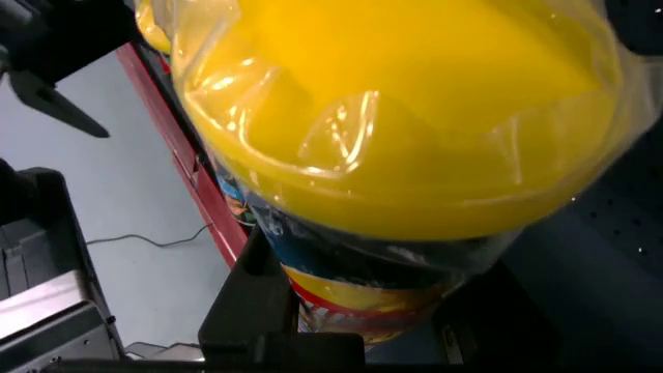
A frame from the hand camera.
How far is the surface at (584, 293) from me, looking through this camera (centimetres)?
The camera is separated from the surface at (584, 293) by 31.1 cm.

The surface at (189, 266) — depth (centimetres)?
The surface at (189, 266) appears at a camera distance of 126.3 cm.

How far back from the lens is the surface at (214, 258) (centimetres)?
Measured from the camera, the surface at (214, 258) is 127.4 cm away.

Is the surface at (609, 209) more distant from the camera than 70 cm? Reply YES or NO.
NO.

